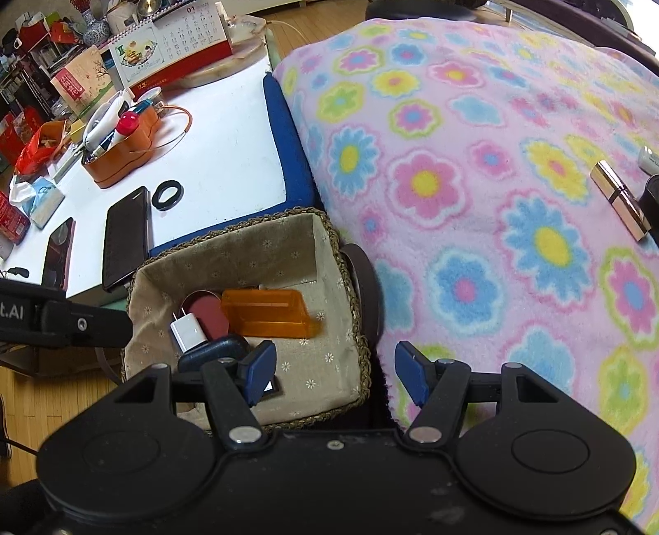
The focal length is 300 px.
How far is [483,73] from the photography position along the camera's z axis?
261mm

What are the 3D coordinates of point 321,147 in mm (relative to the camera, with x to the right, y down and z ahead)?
(-16, -130, 307)

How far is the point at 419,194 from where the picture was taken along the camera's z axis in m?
0.21

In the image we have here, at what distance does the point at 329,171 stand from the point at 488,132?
156 mm

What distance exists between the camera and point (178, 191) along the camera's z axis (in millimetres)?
365

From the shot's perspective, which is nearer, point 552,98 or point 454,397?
point 454,397

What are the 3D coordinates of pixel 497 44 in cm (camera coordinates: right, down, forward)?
(25.4, -36.1, 33.8)

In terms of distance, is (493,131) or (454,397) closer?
(454,397)

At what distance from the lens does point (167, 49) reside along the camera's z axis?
445mm

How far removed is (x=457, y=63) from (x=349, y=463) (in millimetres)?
387

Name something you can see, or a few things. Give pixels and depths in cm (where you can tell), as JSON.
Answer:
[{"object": "cloth-lined woven basket", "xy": [341, 263], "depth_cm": 25.4}, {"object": "calendar", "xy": [181, 37], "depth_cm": 44.1}, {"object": "flowered blanket", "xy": [473, 185], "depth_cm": 19.7}, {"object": "white charger plug", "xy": [188, 334], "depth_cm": 30.9}, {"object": "orange box", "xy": [268, 313], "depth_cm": 30.9}, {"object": "gold lipstick", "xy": [620, 200]}]

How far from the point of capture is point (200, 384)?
83 mm

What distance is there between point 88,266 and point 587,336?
0.56 m

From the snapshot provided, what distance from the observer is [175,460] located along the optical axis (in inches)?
1.72

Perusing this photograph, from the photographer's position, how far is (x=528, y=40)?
0.36m

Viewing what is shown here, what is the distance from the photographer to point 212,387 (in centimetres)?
7.4

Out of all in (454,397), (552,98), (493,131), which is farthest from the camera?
(552,98)

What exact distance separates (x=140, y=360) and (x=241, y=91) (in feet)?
1.61
